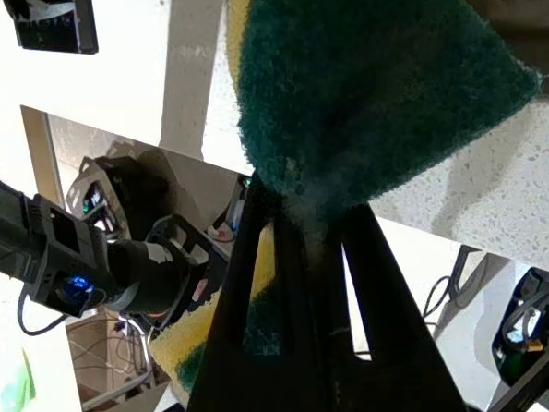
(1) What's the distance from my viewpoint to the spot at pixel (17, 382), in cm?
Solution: Approximately 161.7 centimeters.
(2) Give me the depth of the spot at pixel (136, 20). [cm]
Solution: Approximately 66.6 centimeters.
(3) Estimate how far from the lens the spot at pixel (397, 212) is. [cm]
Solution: Approximately 43.5 centimeters.
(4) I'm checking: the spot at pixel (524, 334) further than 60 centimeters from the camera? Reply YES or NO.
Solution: YES.
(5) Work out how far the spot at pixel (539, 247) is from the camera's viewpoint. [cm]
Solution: Approximately 35.6 centimeters.
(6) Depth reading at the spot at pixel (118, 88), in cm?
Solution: Approximately 73.9 centimeters.
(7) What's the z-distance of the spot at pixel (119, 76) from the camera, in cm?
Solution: Approximately 73.2 centimeters.
